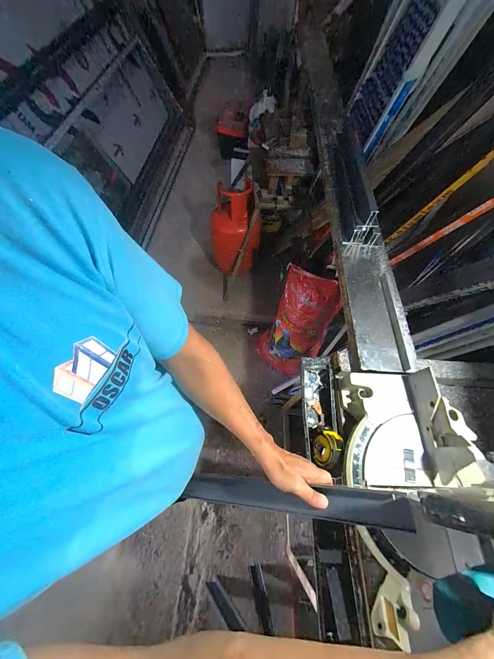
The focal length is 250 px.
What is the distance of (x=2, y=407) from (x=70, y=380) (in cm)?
4.0

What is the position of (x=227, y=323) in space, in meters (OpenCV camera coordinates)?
(-0.127, -0.038, 1.623)

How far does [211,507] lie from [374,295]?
1207 mm

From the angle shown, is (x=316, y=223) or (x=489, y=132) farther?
(x=316, y=223)

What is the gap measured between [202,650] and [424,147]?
113.7 centimetres

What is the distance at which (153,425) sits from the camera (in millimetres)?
332

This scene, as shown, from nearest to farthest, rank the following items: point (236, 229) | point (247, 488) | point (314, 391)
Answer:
point (247, 488), point (314, 391), point (236, 229)

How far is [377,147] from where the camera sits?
1.145 m

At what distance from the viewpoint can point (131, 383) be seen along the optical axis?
26.1 centimetres

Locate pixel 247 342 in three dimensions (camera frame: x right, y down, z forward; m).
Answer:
(0.001, 0.080, 1.576)

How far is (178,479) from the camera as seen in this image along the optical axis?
384 mm

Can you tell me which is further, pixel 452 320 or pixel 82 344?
pixel 452 320

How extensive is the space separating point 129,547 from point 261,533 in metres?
0.605

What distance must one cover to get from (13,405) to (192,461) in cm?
30.5

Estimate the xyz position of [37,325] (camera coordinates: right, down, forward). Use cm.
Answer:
(-14.7, -0.3, 17.2)

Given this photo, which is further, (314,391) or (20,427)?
(314,391)

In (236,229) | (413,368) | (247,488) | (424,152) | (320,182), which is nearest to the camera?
(247,488)

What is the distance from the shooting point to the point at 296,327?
1132 millimetres

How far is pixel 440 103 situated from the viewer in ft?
2.737

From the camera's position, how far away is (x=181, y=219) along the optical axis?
63.67 inches

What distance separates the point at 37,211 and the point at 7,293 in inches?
2.23

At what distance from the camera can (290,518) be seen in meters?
1.186

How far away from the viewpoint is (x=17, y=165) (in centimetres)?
15.6
